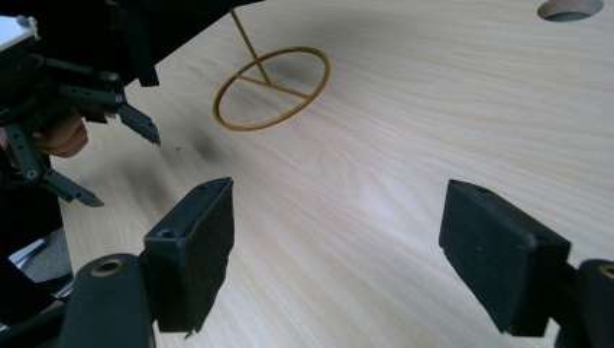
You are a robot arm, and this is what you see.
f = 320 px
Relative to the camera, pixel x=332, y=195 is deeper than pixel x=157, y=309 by 196 millimeters.
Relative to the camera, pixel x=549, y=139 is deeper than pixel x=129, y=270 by 165 millimeters.
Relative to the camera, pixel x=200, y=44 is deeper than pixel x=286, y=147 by 264 millimeters.
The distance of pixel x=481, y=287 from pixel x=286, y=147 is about 258 millimeters.
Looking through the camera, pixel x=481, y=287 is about 80 millimeters away.
